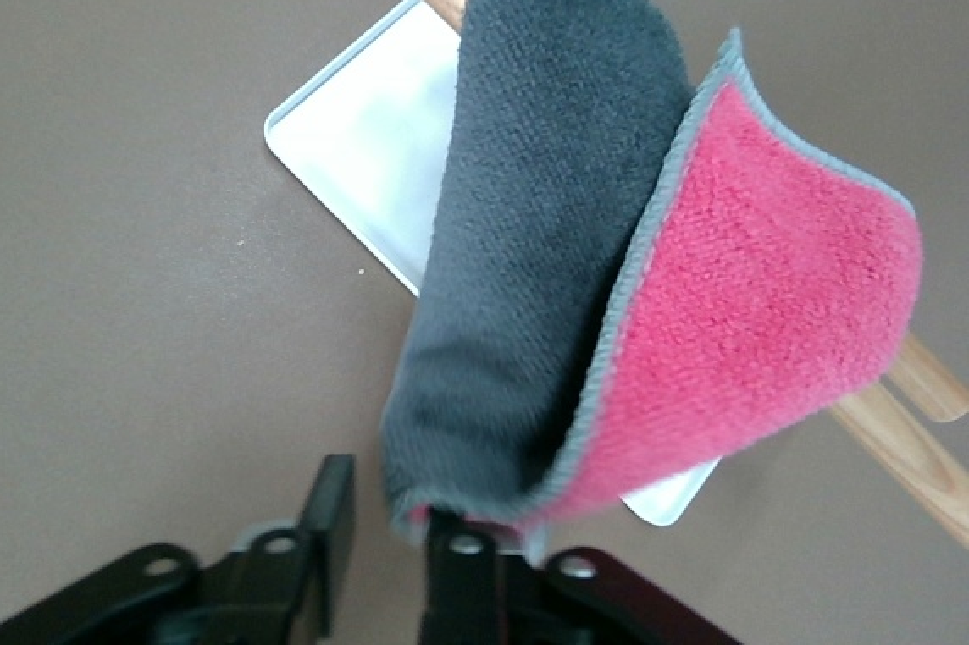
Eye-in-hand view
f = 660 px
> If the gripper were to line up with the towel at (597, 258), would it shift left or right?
right
